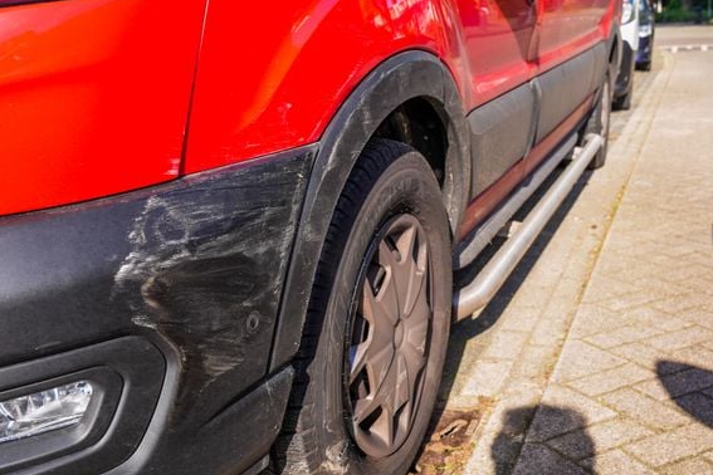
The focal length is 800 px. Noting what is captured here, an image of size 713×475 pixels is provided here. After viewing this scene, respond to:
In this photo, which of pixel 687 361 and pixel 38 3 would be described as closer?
pixel 38 3

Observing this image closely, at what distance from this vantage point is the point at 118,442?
1.37m

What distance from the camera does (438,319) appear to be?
2.49m

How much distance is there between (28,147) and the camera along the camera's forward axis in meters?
1.25

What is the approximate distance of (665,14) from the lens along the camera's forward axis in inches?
2474

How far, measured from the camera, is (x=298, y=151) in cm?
158

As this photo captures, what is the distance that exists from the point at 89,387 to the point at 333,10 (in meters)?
0.89

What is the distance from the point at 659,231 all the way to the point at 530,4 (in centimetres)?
226

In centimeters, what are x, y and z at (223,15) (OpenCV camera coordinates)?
(-23, -38, 140)

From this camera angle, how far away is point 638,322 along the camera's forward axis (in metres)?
3.51

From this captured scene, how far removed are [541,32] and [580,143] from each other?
8.89 ft

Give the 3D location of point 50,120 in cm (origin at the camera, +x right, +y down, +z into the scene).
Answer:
(-47, -18, 126)

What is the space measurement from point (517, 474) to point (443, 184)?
0.90 metres

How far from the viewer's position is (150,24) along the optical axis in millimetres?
1313

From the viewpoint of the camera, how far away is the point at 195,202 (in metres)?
1.38

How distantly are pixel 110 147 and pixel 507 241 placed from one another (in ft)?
7.59

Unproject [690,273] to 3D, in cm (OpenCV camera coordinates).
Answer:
(172, 18, 412)

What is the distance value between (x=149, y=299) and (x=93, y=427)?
0.79 feet

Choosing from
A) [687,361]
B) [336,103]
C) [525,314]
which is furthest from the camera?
[525,314]

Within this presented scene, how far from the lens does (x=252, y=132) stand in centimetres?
148

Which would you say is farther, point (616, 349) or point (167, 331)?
point (616, 349)

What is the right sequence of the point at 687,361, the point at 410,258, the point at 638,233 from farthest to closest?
the point at 638,233 → the point at 687,361 → the point at 410,258

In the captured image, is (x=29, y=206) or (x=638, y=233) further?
(x=638, y=233)
